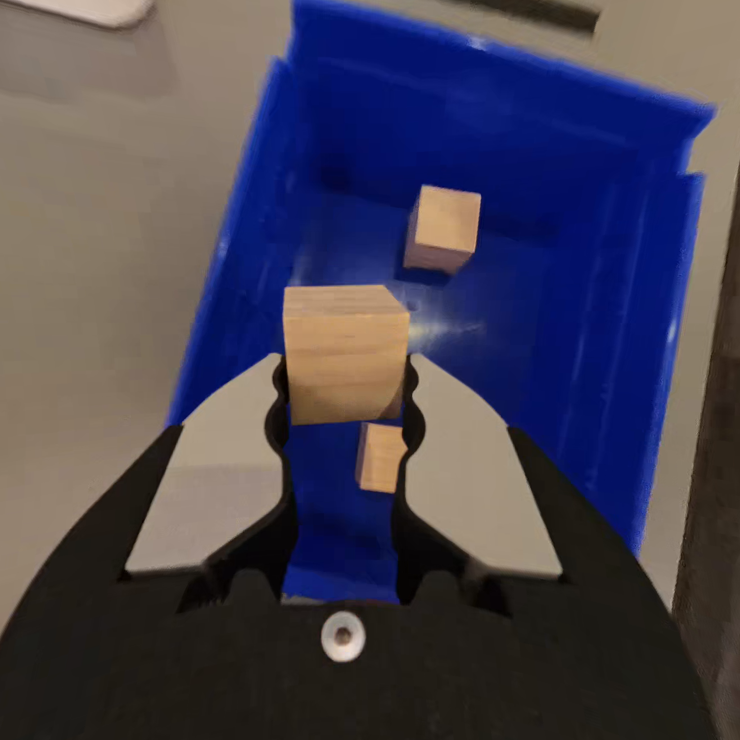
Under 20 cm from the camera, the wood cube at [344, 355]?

Yes

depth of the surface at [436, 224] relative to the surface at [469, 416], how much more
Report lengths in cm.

14.0

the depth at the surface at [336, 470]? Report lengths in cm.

25.3

